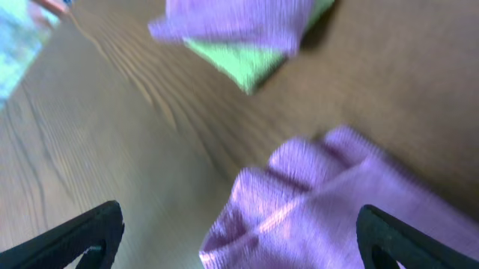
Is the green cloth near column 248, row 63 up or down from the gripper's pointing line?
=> up
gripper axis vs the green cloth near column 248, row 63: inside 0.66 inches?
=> no
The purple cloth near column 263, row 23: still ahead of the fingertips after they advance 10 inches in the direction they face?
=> no
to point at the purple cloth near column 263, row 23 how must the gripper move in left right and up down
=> right: 0.8 inches, up: 2.8 inches
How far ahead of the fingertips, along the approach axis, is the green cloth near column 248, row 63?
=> roughly 6.5 inches
